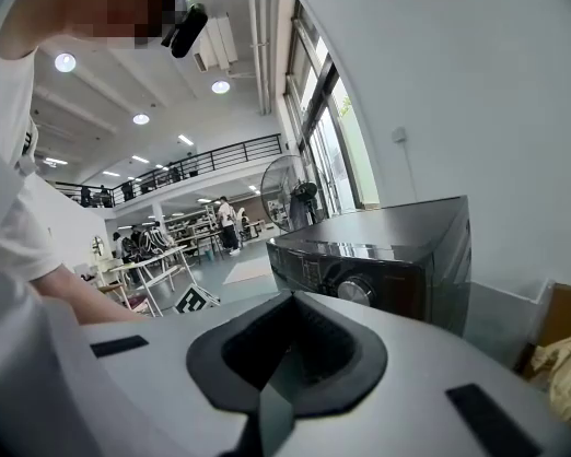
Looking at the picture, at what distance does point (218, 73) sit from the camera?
3543mm

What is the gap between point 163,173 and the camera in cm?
529.4

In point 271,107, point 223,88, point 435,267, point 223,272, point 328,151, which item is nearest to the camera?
point 435,267

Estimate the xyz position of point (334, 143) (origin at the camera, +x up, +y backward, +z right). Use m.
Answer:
(1.343, -2.360, 0.775)

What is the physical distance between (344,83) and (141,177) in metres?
7.54

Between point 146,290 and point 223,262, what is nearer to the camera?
point 146,290

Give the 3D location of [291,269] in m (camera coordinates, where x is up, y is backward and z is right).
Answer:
(-0.116, -0.465, 0.017)

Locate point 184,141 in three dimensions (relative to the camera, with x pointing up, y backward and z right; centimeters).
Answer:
(303.3, -496.1, -368.3)

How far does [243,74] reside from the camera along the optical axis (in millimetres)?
3523

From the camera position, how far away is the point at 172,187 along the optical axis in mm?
5160

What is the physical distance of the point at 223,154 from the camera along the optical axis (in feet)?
17.46

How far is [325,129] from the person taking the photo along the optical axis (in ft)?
8.21

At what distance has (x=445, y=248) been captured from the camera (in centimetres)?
18.3

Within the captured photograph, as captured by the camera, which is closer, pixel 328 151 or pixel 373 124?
pixel 373 124

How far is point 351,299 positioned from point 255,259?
3453 millimetres

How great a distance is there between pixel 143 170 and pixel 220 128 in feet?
11.79

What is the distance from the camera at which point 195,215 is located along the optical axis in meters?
5.67

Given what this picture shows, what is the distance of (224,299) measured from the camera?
203.4cm

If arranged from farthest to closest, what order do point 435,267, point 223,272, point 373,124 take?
point 223,272, point 373,124, point 435,267

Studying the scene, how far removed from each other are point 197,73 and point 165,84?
120.7 centimetres

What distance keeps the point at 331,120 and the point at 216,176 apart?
174.33 inches

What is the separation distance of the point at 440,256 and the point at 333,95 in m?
2.61

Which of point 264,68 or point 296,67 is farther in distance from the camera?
point 264,68
